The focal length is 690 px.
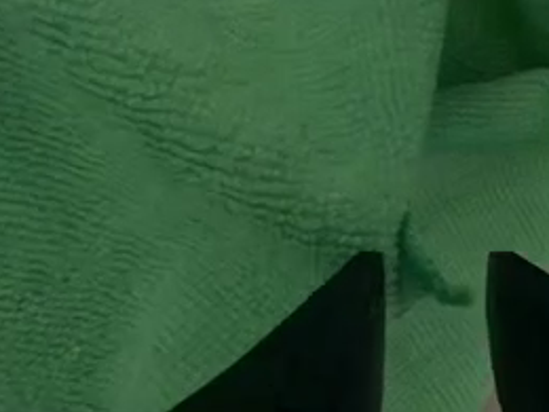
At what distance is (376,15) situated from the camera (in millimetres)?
125

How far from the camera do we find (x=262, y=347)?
0.073m

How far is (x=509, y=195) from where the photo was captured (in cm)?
16.1

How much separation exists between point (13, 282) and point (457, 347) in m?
0.103

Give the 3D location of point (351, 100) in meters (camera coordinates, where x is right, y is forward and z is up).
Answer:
(0.014, 0.125, 0.019)

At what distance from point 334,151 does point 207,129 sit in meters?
0.023

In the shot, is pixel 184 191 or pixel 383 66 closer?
pixel 383 66

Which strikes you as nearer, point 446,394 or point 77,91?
point 77,91

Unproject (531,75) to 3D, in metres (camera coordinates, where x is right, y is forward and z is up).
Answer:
(0.057, 0.145, 0.029)

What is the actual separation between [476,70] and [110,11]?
85mm

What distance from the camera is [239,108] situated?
0.411 feet

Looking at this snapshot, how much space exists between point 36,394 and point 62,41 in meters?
0.069

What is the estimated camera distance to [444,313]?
16.9 centimetres

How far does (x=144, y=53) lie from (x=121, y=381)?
6.7cm

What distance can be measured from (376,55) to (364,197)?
0.088 ft

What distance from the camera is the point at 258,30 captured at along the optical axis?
0.432ft

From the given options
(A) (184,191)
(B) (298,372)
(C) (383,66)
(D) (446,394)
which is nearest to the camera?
(B) (298,372)

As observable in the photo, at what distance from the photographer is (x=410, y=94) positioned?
125mm

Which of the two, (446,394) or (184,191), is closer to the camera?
(184,191)

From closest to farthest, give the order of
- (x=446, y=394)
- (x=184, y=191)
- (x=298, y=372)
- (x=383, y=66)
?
(x=298, y=372), (x=383, y=66), (x=184, y=191), (x=446, y=394)

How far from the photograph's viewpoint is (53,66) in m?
0.137

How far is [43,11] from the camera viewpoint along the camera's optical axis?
12.7 centimetres

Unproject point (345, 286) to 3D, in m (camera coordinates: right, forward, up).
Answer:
(0.009, 0.088, -0.010)
